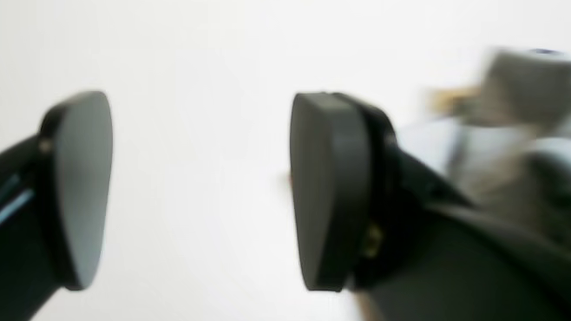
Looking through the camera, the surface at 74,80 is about 272 millimeters away.
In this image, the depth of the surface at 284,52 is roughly 314 millimeters.
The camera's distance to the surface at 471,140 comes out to 285 millimeters.
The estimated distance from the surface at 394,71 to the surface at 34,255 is 283 millimeters.
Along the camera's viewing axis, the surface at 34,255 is 83 millimeters out.
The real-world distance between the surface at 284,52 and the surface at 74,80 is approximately 136 millimeters.
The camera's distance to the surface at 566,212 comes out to 254 millimeters.
